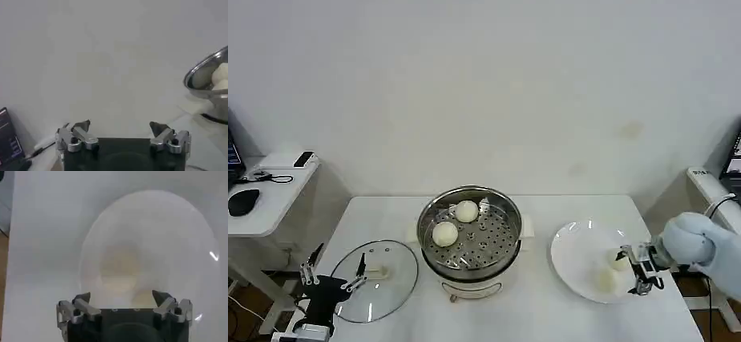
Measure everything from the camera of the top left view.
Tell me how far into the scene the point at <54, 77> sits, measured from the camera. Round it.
69 centimetres, roughly.

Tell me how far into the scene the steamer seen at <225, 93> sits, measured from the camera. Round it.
25 centimetres, roughly.

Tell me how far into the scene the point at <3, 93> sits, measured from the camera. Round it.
72 centimetres, roughly.

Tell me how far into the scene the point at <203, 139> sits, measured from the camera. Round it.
49 centimetres, roughly.

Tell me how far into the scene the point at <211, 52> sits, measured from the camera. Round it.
61 centimetres, roughly.

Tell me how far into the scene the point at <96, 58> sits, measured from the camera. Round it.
66 centimetres, roughly.

